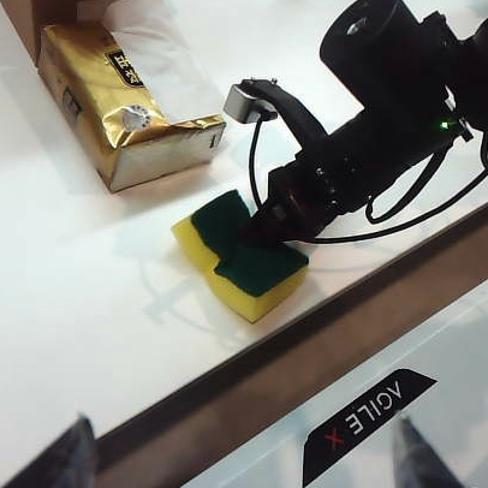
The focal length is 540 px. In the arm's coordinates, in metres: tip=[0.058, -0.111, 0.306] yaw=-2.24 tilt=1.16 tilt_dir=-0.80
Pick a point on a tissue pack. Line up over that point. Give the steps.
Tissue pack: at (124, 111)
Spot straight below the gripper: below the picture
Error right in the picture ≈ -0.065 m
Error up in the picture ≈ 0.290 m
Picture right, in the arm's axes = (cos(yaw), sin(yaw)) = (cos(-2.24), sin(-2.24)) = (-0.620, -0.784)
Picture up, in the arm's axes = (-sin(yaw), cos(yaw)) = (0.784, -0.620)
Move = error right * picture right + error up * picture up = -0.065 * (-0.620, -0.784) + 0.290 * (0.784, -0.620) = (0.268, -0.129) m
Goal = tip + move = (0.058, -0.111) + (0.268, -0.129) = (0.326, -0.240) m
Length of the move = sqrt(0.268^2 + (-0.129)^2) = 0.297 m
Lined up before moving (within 0.02 m)? 0.297 >= 0.02, so no
